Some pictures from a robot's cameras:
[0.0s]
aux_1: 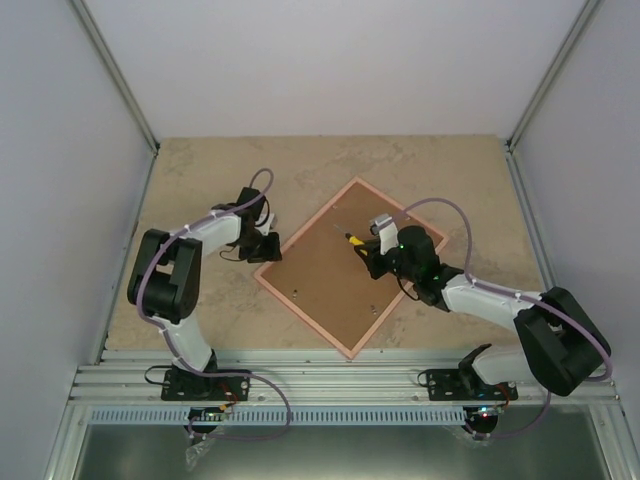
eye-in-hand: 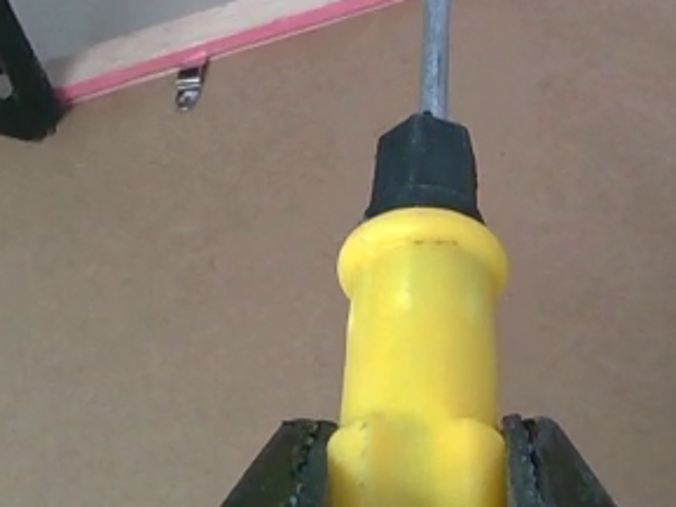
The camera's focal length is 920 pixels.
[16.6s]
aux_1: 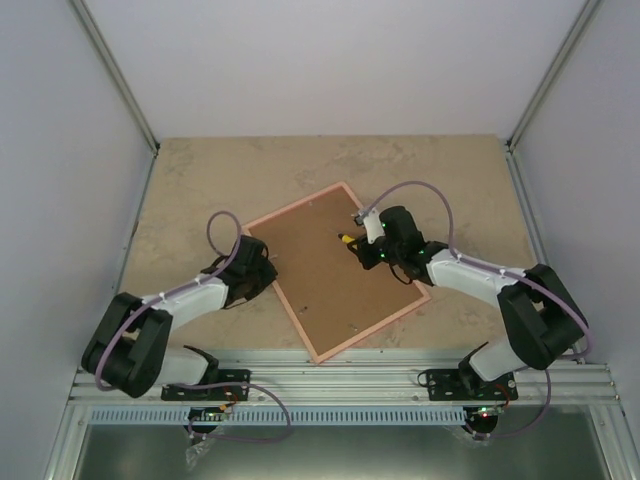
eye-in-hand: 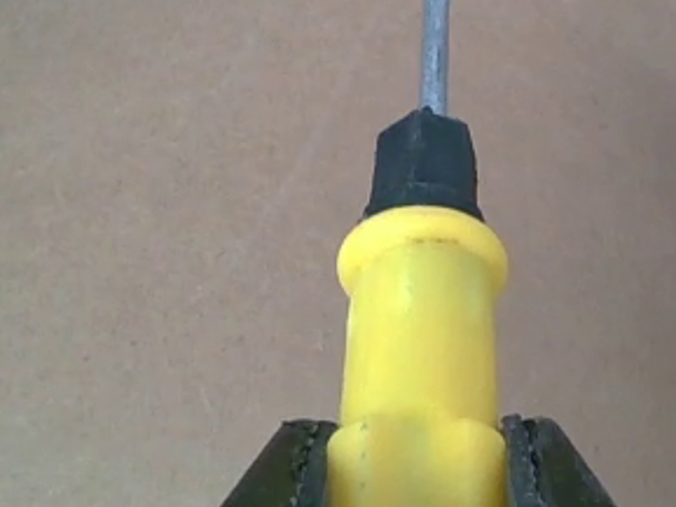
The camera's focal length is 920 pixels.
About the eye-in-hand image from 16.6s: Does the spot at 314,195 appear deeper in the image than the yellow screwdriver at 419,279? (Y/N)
Y

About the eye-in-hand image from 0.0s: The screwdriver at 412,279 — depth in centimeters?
9.3

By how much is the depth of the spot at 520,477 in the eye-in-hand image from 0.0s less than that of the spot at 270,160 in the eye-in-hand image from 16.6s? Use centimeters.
12.3

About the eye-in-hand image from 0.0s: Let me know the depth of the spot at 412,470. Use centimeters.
8.1

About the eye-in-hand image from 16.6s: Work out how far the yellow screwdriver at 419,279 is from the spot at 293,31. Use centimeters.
13.2

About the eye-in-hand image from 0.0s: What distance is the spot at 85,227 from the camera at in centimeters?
26.2

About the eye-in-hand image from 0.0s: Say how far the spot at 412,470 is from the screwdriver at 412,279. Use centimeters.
2.0

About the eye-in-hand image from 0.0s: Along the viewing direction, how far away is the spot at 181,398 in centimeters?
22.7

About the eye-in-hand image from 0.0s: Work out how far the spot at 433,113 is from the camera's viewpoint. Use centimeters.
11.8

